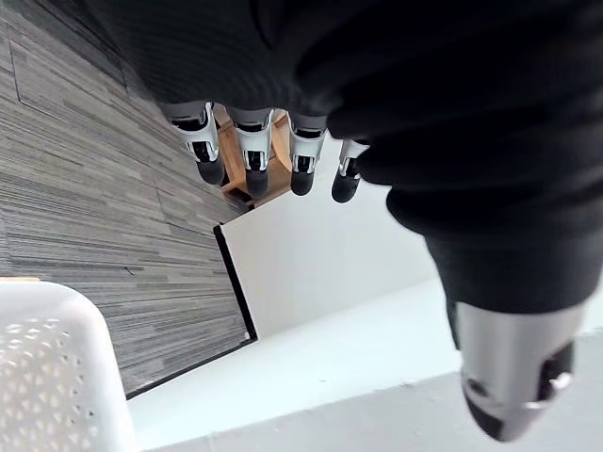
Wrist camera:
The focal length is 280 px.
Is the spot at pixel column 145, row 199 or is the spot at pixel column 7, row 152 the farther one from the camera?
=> That would be the spot at pixel column 145, row 199.
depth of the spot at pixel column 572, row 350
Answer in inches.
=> That's 2.8 inches.
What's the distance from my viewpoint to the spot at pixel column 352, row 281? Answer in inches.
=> Somewhere near 46.9 inches.
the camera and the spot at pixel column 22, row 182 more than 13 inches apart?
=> Yep.
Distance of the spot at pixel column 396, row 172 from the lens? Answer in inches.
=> Roughly 2.6 inches from the viewpoint.
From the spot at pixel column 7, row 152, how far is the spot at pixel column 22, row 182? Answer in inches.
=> 3.0 inches or so.
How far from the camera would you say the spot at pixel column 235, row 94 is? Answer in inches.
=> I'd say 3.0 inches.
